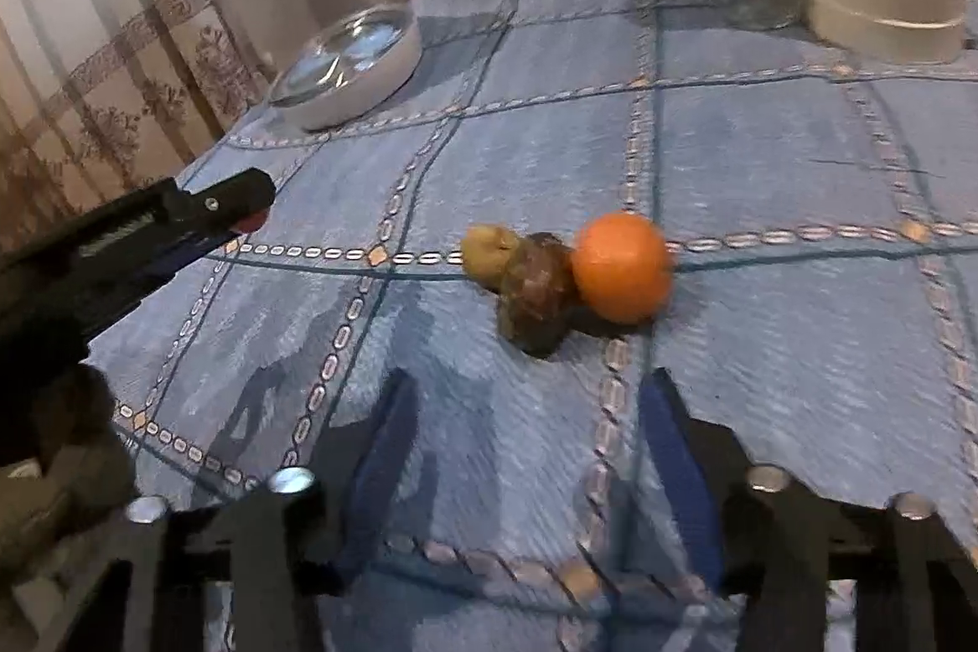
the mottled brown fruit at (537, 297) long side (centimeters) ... 4.1
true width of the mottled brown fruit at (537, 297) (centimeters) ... 2.6
